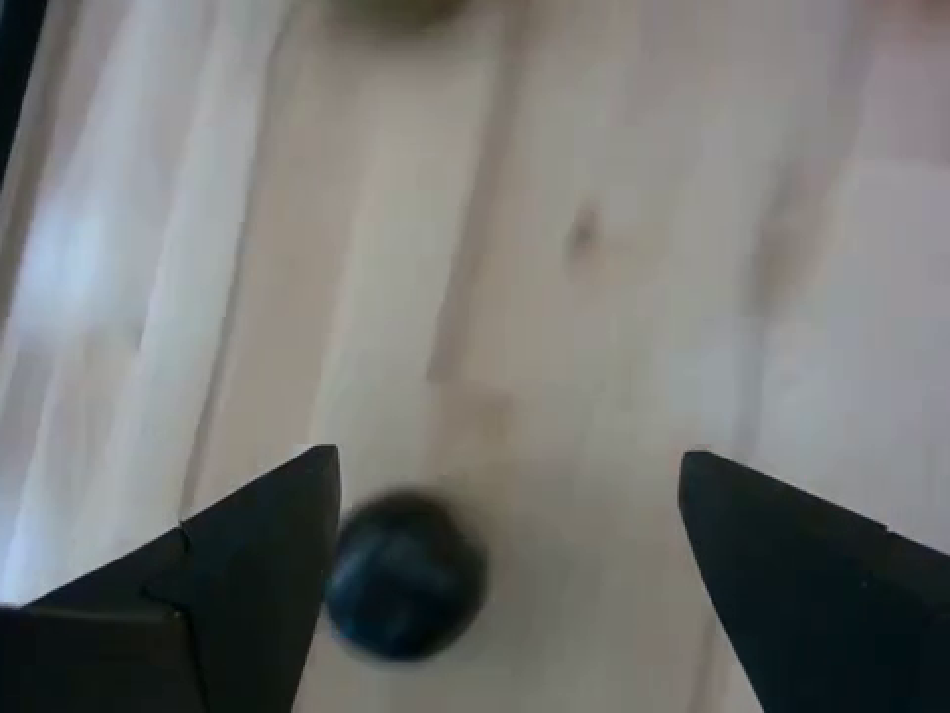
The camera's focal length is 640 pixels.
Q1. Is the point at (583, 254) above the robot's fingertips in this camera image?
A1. Yes.

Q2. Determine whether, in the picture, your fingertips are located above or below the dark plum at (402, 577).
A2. Above.

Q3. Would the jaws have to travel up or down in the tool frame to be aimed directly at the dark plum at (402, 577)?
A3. Down.

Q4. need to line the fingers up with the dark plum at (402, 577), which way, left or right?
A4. Left.

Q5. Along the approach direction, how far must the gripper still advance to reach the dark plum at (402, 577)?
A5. Roughly 7.0 cm.

